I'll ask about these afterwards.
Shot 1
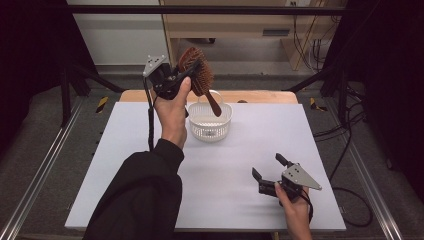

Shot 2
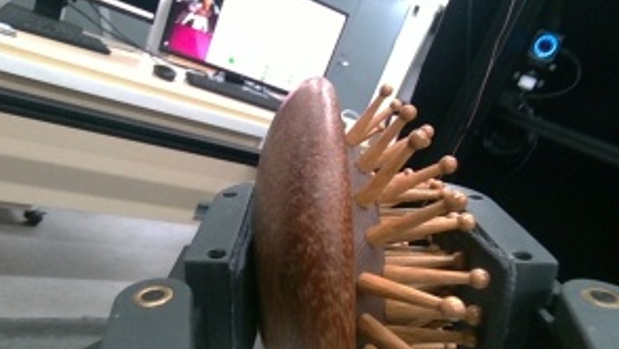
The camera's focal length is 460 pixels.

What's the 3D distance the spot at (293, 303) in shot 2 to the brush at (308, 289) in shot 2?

0.4 centimeters

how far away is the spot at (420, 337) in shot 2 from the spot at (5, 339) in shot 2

143.3 centimeters

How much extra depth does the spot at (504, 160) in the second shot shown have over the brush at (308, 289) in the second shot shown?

134.0 centimeters

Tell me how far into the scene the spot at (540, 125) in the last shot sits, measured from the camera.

127.2 centimeters

